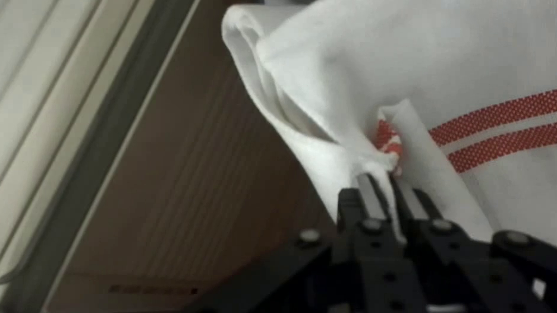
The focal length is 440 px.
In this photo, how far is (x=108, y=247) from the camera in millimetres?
229

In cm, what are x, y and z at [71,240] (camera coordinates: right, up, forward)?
(-7.1, -2.9, 15.4)

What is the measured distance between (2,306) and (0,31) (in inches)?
3.39

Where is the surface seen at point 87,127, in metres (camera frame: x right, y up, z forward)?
(-0.065, 0.010, 0.152)

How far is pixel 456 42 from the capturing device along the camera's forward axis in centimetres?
17.7

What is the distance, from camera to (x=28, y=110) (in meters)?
0.137

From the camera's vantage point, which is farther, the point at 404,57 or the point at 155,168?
the point at 155,168

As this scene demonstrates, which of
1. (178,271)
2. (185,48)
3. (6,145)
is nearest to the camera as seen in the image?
(6,145)

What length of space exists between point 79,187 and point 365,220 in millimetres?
98

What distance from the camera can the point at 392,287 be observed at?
9.3cm

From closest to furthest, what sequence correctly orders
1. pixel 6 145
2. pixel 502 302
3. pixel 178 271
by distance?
pixel 502 302, pixel 6 145, pixel 178 271

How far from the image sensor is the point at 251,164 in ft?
1.058

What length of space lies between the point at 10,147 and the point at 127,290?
14.0cm

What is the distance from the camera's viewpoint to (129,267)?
0.248 meters

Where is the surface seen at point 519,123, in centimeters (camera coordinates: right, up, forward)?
(10.4, 1.4, 18.3)

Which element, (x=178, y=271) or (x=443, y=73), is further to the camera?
(x=178, y=271)

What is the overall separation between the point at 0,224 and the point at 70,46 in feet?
0.194

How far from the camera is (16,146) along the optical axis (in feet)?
0.449

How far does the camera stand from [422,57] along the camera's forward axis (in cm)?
17.7

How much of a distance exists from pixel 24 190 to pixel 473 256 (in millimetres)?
135

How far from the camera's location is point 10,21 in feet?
0.421

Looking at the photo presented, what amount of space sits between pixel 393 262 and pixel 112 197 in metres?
0.164

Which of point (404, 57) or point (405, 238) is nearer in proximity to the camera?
point (405, 238)
